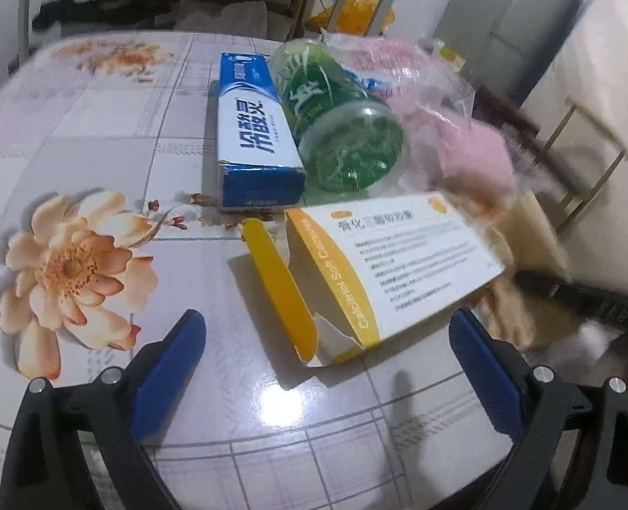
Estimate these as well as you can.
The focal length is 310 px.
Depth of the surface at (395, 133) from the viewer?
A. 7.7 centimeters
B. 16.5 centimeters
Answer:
B
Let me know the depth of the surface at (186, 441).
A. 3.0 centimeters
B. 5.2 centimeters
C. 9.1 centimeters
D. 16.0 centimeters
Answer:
C
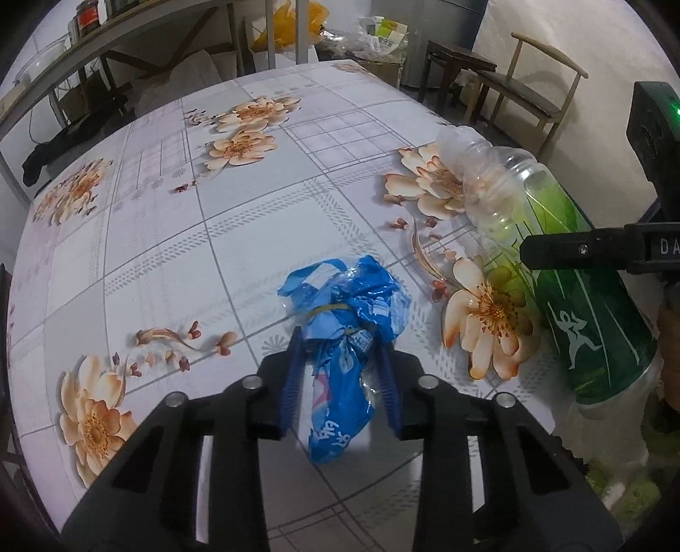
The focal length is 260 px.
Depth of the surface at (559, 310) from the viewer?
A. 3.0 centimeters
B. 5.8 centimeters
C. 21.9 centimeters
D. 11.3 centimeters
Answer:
D
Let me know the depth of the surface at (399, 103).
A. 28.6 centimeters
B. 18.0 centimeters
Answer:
A
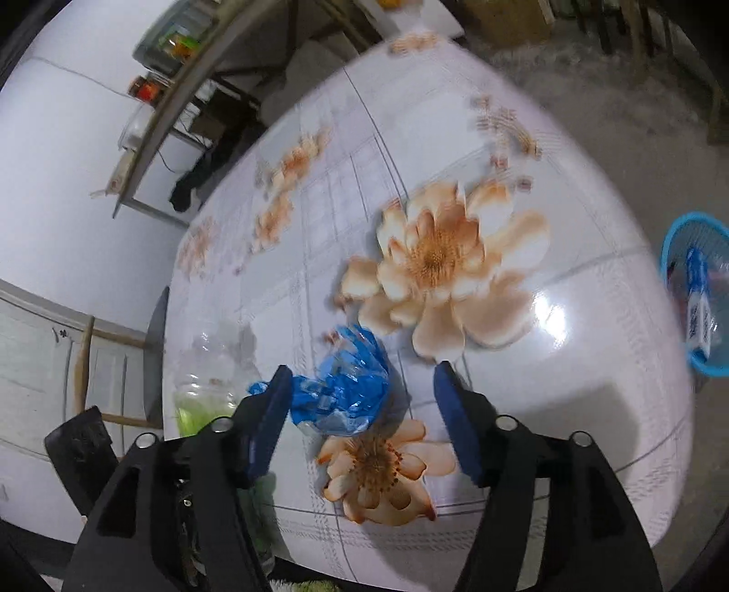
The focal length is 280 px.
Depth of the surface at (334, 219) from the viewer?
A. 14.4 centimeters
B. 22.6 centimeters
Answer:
B
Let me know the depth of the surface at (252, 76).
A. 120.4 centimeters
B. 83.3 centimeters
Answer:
A
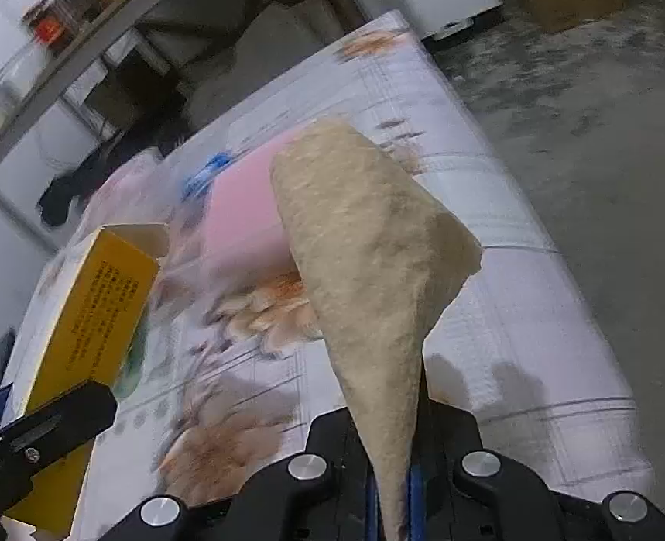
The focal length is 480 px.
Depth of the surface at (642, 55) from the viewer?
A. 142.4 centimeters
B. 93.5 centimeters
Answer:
B
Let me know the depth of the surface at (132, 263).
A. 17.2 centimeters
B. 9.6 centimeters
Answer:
A
